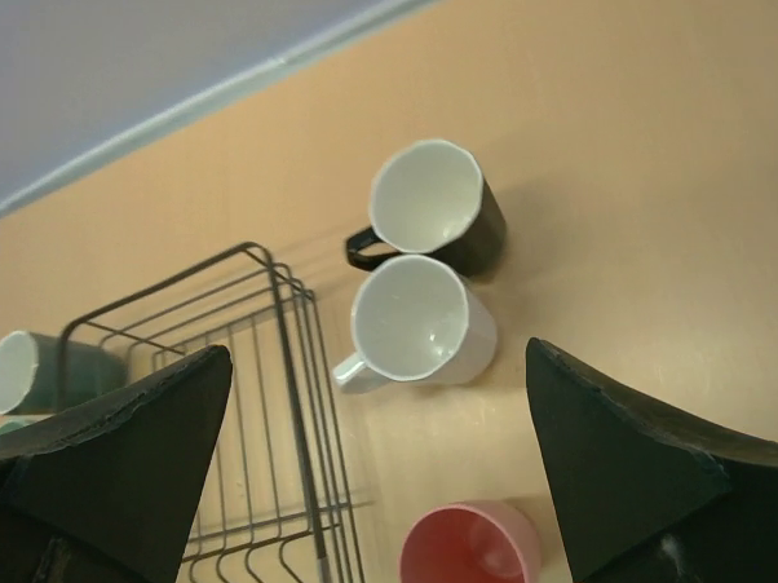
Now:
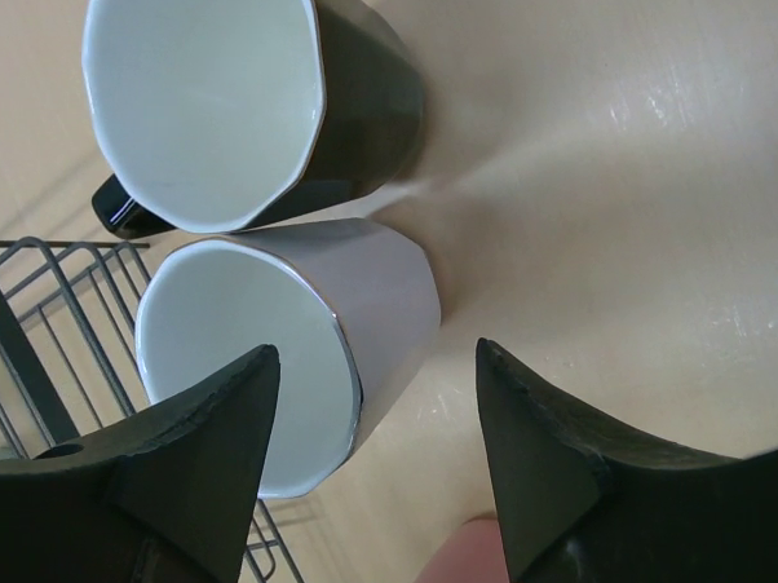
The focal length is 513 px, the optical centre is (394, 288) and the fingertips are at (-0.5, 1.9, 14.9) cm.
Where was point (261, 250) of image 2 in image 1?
[441, 262]
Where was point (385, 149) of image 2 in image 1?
[484, 254]
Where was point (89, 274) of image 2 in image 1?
[292, 301]
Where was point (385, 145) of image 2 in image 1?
[485, 251]
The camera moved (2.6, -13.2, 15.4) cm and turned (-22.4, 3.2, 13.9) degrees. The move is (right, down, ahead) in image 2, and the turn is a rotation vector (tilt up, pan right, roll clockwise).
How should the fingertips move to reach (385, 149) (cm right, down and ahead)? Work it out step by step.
In image 1: (484, 254)
Lens distortion: small
With the camera's turn undone = (484, 254) rotated by (22.4, -3.2, -13.9) degrees = (425, 18)
Disparity in y = 18 - 149 = -131 px
Pixels from centre = 18 - 288 = -270 px
Depth = (focal length · move down - pixels from centre · move ahead) / disparity = (513 · (-13.2) - (-270) · 15.4) / (-131) = (-6771.6 - (-4158)) / (-131) = -2613.6 / (-131) = 20.0 cm
Right of the camera = (x - centre x) · depth / focal length = (385 - 394) · 20.0 / 513 = -0.4 cm
Down from the camera = (y - centre y) · depth / focal length = (149 - 288) · 20.0 / 513 = -5.4 cm
From the fingertips = (right, down, depth) - fingertips = (-0.4, -5.4, 20.0) - (-0.5, 1.9, 14.9) = (0.1, -7.3, 5.1) cm
Would closing now pinch that exact spot? no
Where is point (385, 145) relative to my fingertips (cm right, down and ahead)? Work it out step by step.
In image 1: (485, 251)
Lens distortion: small
With the camera's turn undone = (485, 251) rotated by (22.4, -3.2, -13.9) degrees = (426, 14)
Disparity in y = 14 - 145 = -131 px
Pixels from centre = 14 - 288 = -274 px
Depth = (focal length · move down - pixels from centre · move ahead) / disparity = (513 · (-13.2) - (-274) · 15.4) / (-131) = (-6771.6 - (-4219.6)) / (-131) = -2552 / (-131) = 19.5 cm
Right of the camera = (x - centre x) · depth / focal length = (385 - 394) · 19.5 / 513 = -0.3 cm
Down from the camera = (y - centre y) · depth / focal length = (145 - 288) · 19.5 / 513 = -5.4 cm
From the fingertips = (right, down, depth) - fingertips = (-0.3, -5.4, 19.5) - (-0.5, 1.9, 14.9) = (0.2, -7.3, 4.6) cm
Would closing now pinch that exact spot? no
